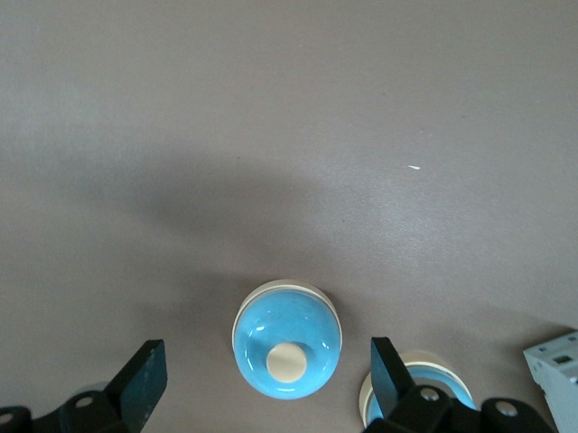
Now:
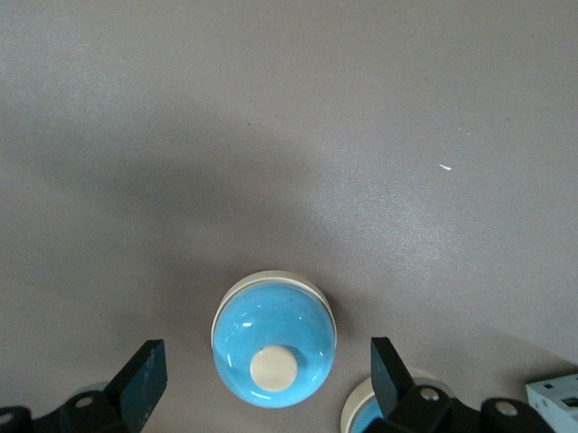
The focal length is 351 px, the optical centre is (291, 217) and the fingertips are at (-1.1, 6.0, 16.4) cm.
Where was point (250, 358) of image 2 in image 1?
[265, 355]
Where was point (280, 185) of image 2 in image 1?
[273, 205]
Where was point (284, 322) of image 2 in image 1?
[292, 322]
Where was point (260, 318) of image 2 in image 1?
[271, 321]
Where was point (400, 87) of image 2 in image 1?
[363, 105]
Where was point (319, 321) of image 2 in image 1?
[323, 319]
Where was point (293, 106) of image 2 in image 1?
[274, 136]
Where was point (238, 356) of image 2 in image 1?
[255, 354]
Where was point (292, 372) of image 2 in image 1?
[302, 364]
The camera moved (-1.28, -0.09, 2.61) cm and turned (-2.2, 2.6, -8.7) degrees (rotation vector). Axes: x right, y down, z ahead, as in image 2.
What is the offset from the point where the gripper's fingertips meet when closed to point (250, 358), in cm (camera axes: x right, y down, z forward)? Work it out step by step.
Match in image 1: (265, 355)
Lens distortion: small
Corrected for the turn = (265, 355) rotated by (2.2, -2.6, 8.7) degrees = (230, 334)
Shift in y = 334 - 358 = -24 px
Pixels from centre = 334 - 217 = 117 px
Depth = (focal length * move down - pixels from centre * move ahead) / shift = (351 * (-0.09) - 117 * 2.61) / (-24) = (-31.59 - 305.37) / (-24) = -336.96 / (-24) = 14.0 cm
Right of the camera = (x - centre x) * depth / focal length = (250 - 291) * 14.0 / 351 = -1.6 cm
Down from the camera = (y - centre y) * depth / focal length = (358 - 217) * 14.0 / 351 = 5.6 cm
Offset = (right, down, depth) - fingertips = (-1.6, 5.6, 14.0) - (-1.1, 6.0, 16.4) = (-0.5, -0.4, -2.4) cm
Between the fingers? yes
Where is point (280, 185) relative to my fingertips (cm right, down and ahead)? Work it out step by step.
Match in image 1: (273, 205)
Lens distortion: small
Corrected for the turn = (273, 205) rotated by (2.2, -2.6, 8.7) degrees = (260, 188)
Shift in x = 260 - 280 = -20 px
Pixels from centre = 260 - 291 = -31 px
Depth = (focal length * move right - pixels from centre * move ahead) / shift = (351 * (-1.28) - (-31) * 2.61) / (-20) = (-449.28 - (-80.91)) / (-20) = -368.37 / (-20) = 18.4 cm
Right of the camera = (x - centre x) * depth / focal length = (280 - 291) * 18.4 / 351 = -0.6 cm
Down from the camera = (y - centre y) * depth / focal length = (185 - 217) * 18.4 / 351 = -1.7 cm
Offset = (right, down, depth) - fingertips = (-0.6, -1.7, 18.4) - (-1.1, 6.0, 16.4) = (0.5, -7.7, 2.0) cm
Between the fingers? no
